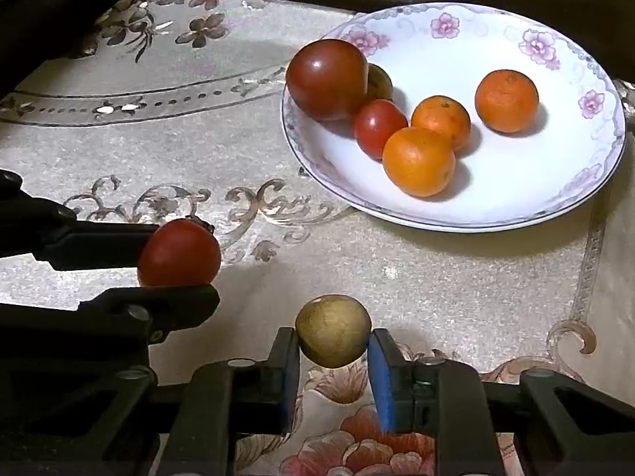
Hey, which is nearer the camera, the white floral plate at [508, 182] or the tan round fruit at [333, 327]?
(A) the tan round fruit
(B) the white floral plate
A
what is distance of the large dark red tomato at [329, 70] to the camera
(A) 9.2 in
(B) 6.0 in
A
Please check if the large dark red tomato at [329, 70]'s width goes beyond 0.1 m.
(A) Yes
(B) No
B
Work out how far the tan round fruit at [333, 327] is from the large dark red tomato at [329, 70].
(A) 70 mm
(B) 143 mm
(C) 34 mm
B
